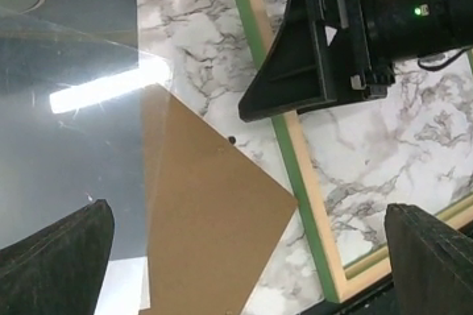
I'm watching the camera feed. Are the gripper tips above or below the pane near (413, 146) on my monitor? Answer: below
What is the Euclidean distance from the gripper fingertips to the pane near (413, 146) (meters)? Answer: 0.448 m
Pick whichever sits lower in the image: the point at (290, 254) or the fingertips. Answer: the point at (290, 254)
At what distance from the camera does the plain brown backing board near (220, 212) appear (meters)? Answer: 0.420 m
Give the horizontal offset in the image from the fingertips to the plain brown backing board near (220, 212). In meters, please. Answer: 0.038 m left
